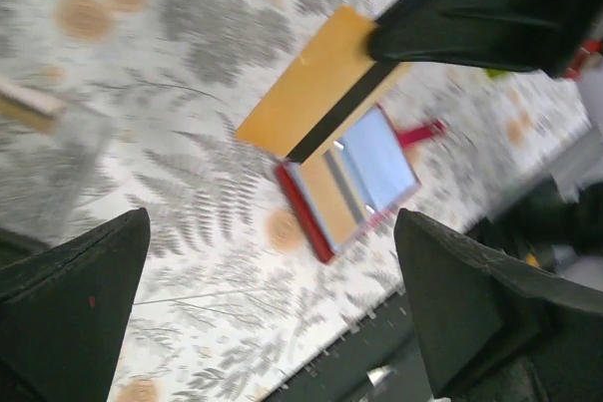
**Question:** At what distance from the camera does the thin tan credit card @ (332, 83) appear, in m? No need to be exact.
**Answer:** 0.20 meters

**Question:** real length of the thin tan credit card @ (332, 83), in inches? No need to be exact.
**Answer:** 3 inches

